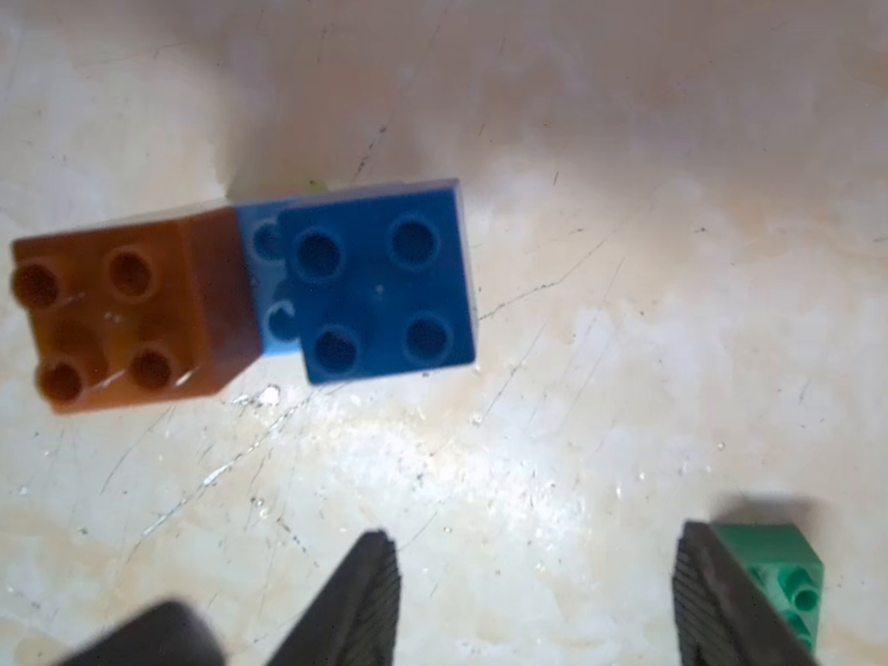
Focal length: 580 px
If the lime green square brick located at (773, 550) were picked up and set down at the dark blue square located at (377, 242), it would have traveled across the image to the left.
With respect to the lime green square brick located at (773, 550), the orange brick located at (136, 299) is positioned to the left in the frame.
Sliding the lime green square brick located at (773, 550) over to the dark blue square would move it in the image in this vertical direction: up.
